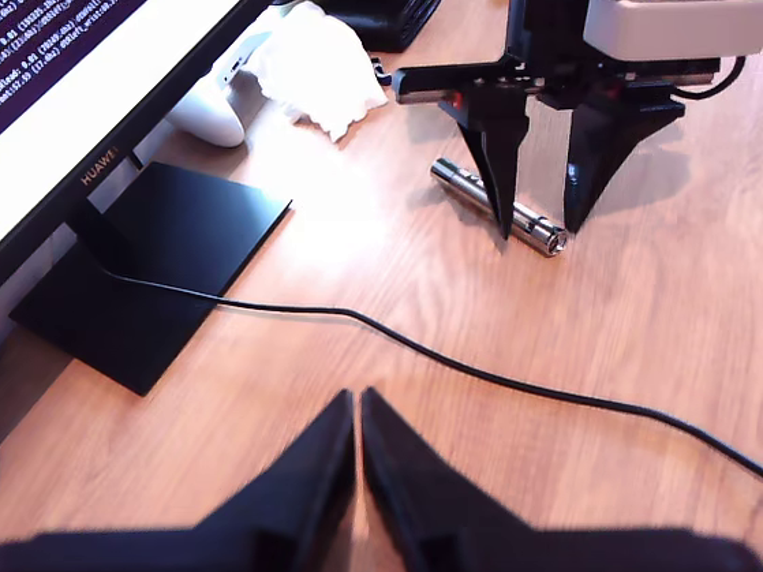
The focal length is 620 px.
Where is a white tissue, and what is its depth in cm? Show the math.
Position in the image: (313, 67)
Endpoints: (275, 29), (362, 116)
Apparent size = √((362 − 275)² + (116 − 29)²) = 123 px
Physical size ≈ 10.4 cm
Distance = focal length × physical size ÷ apparent size = 620 × 10.4 ÷ 123 = 52.4 cm
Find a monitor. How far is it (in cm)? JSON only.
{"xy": [42, 52], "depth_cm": 35.0}
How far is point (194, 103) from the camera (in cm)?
54.4
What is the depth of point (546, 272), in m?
0.364
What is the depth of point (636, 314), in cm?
32.8
